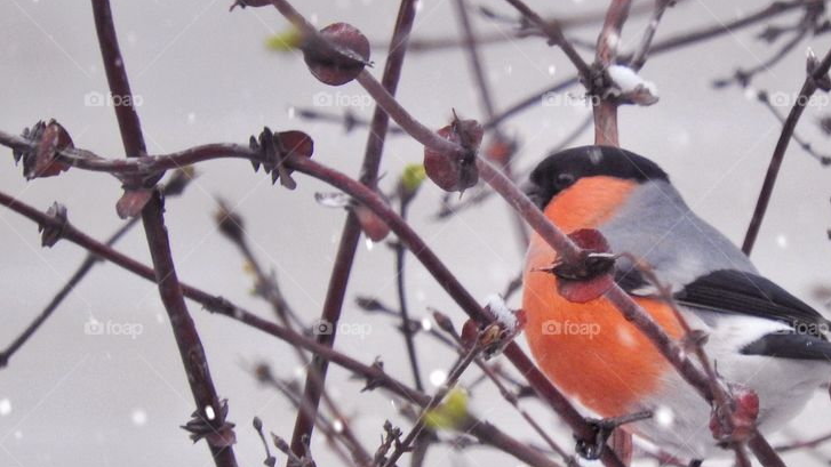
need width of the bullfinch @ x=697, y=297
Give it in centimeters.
7 centimetres.

